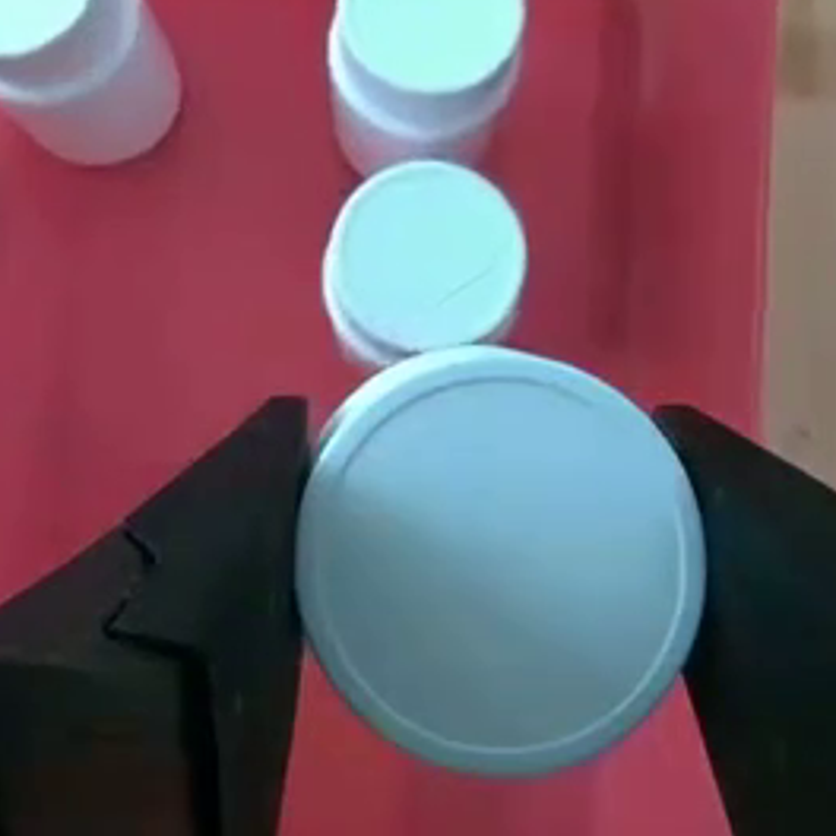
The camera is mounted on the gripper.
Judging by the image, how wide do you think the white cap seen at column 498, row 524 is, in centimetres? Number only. 3.5
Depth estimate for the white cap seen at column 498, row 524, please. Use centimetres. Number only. 8.7
